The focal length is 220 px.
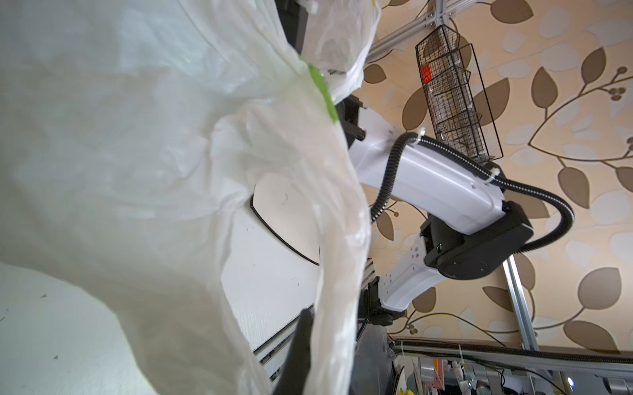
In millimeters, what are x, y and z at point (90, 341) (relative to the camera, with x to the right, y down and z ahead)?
(-190, 113, 184)

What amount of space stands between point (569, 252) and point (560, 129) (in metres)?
0.32

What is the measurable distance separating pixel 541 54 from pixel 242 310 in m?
0.98

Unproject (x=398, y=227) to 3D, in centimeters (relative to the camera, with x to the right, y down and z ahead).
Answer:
(30.8, 10.6, 82.1)

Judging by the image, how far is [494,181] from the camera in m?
0.25

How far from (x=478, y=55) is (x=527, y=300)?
716 mm

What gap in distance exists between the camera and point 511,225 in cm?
21.9

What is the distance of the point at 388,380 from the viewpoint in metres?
0.73

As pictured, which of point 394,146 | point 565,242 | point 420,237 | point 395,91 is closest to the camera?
point 394,146

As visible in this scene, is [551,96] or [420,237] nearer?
[420,237]

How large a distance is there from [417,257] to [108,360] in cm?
37.7

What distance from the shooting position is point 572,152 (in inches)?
23.66

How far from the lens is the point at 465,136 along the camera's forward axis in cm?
65.6

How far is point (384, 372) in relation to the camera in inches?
28.25

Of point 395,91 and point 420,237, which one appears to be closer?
point 420,237

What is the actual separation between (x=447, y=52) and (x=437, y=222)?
24.94 inches

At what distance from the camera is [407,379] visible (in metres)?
0.80

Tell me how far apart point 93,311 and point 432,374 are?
0.99 m

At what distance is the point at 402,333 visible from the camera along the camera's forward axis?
0.80 m

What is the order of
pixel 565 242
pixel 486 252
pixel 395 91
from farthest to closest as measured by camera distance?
pixel 395 91
pixel 565 242
pixel 486 252

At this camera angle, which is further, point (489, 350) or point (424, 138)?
point (489, 350)

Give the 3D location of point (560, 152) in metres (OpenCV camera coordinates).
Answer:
(0.681, -0.118, 0.612)

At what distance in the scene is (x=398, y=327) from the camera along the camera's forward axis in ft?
2.65
